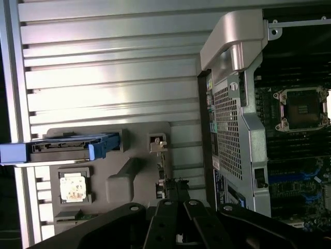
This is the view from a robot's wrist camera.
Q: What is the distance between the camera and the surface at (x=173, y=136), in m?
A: approximately 0.371 meters
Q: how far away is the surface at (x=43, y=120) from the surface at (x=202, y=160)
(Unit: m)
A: approximately 0.296 meters
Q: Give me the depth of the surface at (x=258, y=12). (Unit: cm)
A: approximately 19.8 centimeters
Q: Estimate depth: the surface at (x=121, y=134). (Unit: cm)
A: approximately 32.4 centimeters
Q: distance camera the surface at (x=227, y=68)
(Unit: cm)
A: approximately 25.0 centimeters
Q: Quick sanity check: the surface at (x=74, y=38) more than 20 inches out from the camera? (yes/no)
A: no
